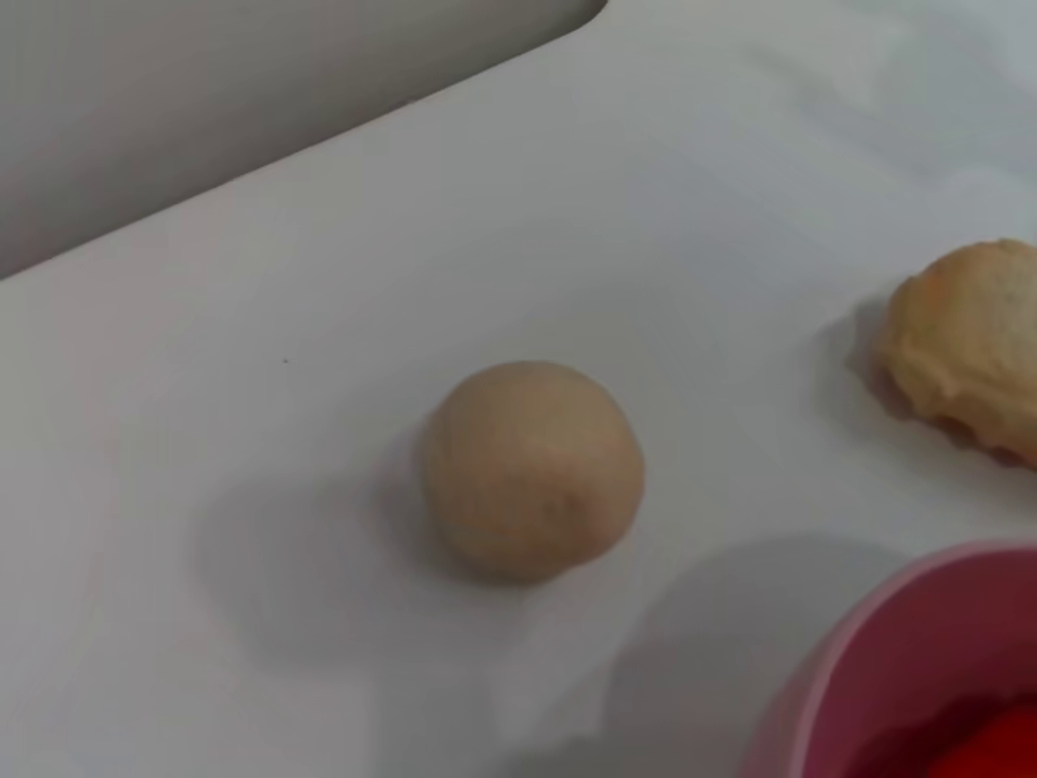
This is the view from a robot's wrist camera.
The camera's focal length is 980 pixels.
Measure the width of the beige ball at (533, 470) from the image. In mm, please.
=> I'd put it at 58 millimeters.
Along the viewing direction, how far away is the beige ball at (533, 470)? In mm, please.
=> Roughly 249 millimeters from the viewpoint.
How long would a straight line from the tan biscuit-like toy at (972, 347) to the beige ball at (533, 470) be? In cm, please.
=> ~14.1 centimeters
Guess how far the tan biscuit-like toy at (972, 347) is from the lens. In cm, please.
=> Close to 29.3 centimeters.
